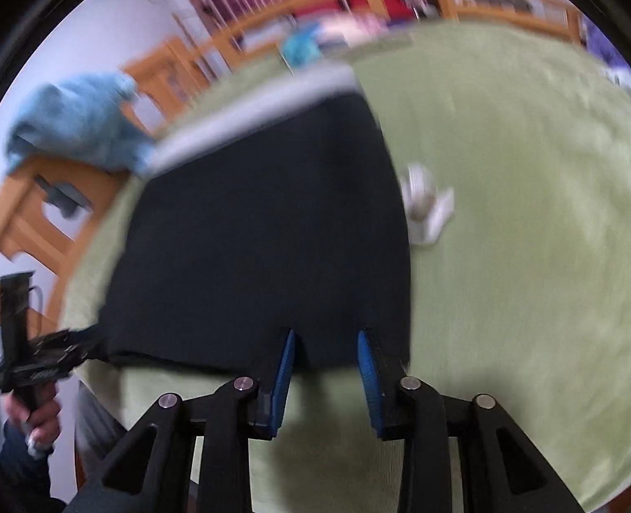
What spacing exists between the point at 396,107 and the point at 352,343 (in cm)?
29.3

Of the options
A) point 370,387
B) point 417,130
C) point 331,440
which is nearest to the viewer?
point 370,387

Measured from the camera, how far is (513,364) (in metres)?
0.099

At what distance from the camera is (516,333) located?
0.350 ft

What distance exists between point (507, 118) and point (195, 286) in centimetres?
36.2

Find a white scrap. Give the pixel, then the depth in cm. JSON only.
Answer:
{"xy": [428, 204], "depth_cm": 16.9}

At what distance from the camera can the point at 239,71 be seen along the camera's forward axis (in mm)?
837

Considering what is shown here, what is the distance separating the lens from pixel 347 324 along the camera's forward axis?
0.440 feet

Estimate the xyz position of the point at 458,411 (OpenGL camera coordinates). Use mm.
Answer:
(47, -51, -63)

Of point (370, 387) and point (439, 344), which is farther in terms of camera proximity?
point (439, 344)

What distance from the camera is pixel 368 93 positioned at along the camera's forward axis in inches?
12.86

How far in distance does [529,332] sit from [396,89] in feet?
1.185

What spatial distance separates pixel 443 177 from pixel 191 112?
0.993 meters

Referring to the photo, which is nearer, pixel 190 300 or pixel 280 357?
pixel 280 357

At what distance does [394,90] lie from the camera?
31.0 centimetres

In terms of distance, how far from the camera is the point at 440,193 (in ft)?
0.582

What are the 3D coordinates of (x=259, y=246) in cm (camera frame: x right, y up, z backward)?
(-3.8, 0.7, -17.0)

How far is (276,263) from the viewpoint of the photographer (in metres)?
0.160
